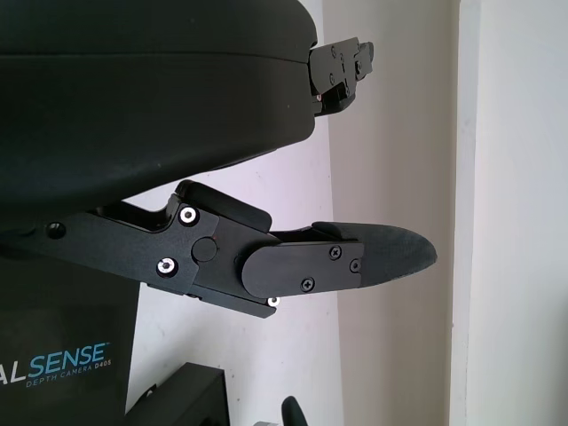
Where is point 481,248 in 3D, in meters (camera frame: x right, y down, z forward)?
(0.294, 0.058, 0.514)

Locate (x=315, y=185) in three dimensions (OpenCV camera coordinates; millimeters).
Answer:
(47, -35, 518)

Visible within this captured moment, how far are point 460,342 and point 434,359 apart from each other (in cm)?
5.8

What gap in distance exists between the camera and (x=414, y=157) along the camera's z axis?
1.724 ft

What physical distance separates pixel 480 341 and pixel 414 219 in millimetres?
220

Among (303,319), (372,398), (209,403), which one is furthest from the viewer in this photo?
(372,398)

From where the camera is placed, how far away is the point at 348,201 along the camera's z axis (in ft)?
1.922

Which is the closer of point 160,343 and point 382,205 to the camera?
point 160,343

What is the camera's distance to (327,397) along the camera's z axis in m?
0.572

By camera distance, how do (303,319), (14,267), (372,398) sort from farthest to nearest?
1. (372,398)
2. (303,319)
3. (14,267)

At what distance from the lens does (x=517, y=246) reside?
0.495 meters

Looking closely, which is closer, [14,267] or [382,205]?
[14,267]

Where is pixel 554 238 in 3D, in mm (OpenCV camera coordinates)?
(374, 40, 476)

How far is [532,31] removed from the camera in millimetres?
439

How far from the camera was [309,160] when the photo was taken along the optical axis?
1.624 ft

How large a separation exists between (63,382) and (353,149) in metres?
0.511

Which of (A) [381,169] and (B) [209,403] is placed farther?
(A) [381,169]

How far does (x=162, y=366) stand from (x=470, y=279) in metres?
0.478

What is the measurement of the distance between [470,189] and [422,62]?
195mm

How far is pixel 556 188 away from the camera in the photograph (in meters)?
0.462

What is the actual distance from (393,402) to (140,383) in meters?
0.584

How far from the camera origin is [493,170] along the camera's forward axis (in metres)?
0.487

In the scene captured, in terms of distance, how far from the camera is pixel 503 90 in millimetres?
463
